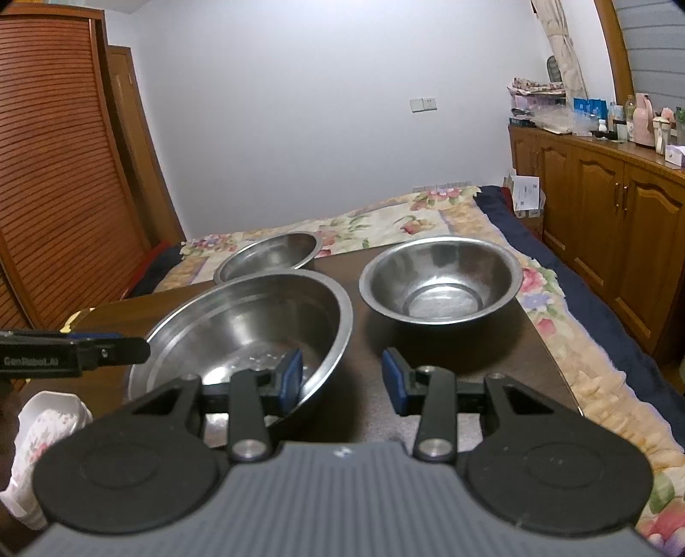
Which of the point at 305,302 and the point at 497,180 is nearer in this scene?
the point at 305,302

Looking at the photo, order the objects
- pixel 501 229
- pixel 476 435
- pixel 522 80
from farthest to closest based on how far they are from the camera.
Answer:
1. pixel 522 80
2. pixel 501 229
3. pixel 476 435

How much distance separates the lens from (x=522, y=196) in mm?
1716

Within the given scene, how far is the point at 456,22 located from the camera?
1.493 meters

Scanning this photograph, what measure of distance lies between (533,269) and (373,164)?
1.545 meters

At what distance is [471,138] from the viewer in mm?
1900

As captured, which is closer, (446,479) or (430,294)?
(446,479)

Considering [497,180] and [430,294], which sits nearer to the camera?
[430,294]

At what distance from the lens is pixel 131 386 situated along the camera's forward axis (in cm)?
16.8

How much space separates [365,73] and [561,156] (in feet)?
4.313

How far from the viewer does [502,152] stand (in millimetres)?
1917

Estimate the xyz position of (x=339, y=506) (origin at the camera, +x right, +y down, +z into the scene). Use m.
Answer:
(-0.001, 0.037, 0.042)

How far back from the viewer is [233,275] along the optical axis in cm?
37.2

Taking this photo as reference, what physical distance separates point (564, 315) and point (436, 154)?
1.698 metres

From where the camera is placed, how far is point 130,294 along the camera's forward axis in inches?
41.27

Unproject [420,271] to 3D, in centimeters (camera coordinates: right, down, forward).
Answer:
(7.3, -0.9, 29.4)

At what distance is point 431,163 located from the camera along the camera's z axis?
201.6 centimetres

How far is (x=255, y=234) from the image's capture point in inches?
59.45

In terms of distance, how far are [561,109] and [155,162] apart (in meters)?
2.813

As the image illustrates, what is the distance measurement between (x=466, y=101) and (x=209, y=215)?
6.832 ft

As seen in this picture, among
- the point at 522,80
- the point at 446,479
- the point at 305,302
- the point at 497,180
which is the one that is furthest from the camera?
the point at 497,180

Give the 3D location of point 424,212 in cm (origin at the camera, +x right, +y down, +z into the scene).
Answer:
(33.3, -28.1, 125.3)

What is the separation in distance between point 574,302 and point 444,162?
165.3 centimetres
